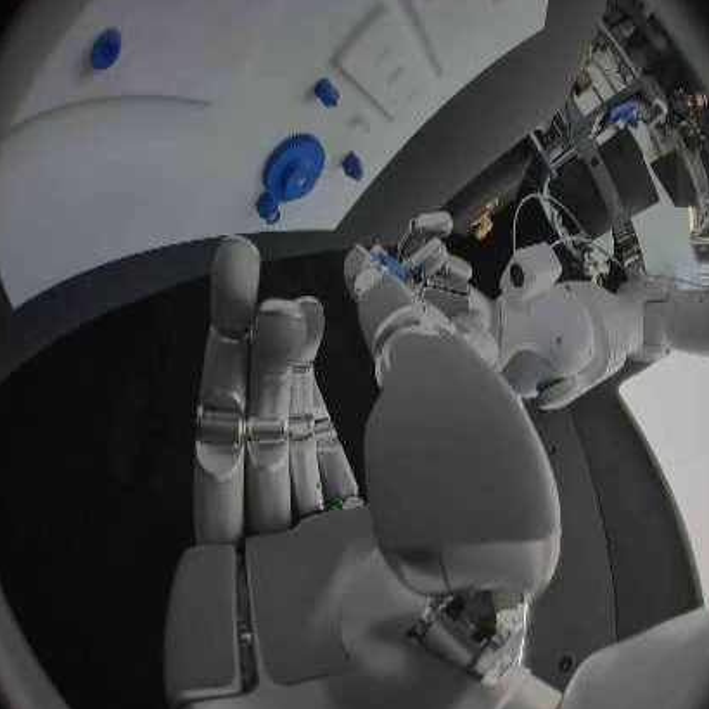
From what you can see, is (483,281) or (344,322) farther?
(483,281)

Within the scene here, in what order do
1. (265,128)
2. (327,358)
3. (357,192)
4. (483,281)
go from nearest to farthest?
1. (265,128)
2. (357,192)
3. (327,358)
4. (483,281)

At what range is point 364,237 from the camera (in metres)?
0.477

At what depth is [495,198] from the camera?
1106 mm

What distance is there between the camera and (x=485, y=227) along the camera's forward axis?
1604 millimetres

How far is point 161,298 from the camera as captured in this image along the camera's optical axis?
1.511ft

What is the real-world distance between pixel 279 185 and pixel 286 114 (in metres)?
0.054

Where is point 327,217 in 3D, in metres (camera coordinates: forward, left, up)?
(0.311, 0.038, 0.156)

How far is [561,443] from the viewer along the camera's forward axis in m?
1.631

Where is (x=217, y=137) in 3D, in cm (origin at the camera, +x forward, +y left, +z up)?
(11.8, 9.3, 11.9)

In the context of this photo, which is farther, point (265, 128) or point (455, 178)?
point (455, 178)

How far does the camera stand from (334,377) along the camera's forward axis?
797 mm

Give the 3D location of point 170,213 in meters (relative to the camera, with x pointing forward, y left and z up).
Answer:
(0.137, 0.143, 0.089)

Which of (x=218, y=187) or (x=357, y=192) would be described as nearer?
(x=218, y=187)

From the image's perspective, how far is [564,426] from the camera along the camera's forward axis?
170.3 cm

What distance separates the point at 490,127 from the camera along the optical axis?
1.010 feet

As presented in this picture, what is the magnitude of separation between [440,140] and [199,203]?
33.3 cm

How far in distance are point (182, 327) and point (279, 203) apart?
44.3 cm

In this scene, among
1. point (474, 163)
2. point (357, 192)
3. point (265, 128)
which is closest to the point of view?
point (265, 128)

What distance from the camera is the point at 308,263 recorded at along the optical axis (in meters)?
0.907

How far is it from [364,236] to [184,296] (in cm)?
46.5

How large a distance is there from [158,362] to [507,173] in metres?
1.569

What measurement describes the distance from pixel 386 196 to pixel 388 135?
0.486 feet
